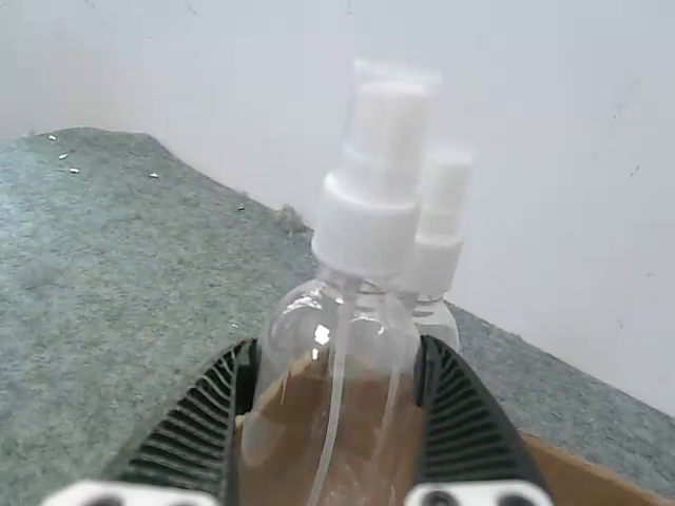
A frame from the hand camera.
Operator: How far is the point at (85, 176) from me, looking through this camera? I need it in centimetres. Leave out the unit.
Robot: 41.9
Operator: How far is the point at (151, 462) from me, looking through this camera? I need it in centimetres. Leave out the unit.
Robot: 8.1
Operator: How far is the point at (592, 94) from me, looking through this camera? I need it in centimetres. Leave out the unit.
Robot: 25.6
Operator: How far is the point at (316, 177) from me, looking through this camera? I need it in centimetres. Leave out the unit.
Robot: 38.5
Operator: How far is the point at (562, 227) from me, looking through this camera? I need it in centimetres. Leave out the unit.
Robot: 28.5
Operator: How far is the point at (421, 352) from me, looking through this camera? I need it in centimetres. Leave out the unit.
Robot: 12.1
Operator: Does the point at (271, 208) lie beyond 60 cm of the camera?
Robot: No.
